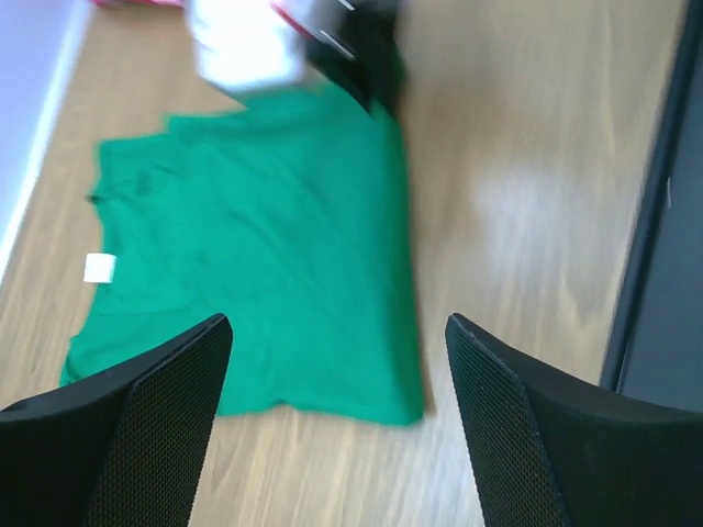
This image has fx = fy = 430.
The actual distance between the spot at pixel (x=648, y=282) and the spot at pixel (x=298, y=24) is close to 8.6 inches.
The segment joining the spot at pixel (x=82, y=491) and the spot at pixel (x=535, y=40) has a length of 13.0 inches.
From the lens, the spot at pixel (x=298, y=24) is about 6.4 inches away.
Between the spot at pixel (x=82, y=491) and the spot at pixel (x=268, y=366), the more distant from the lens is the spot at pixel (x=268, y=366).
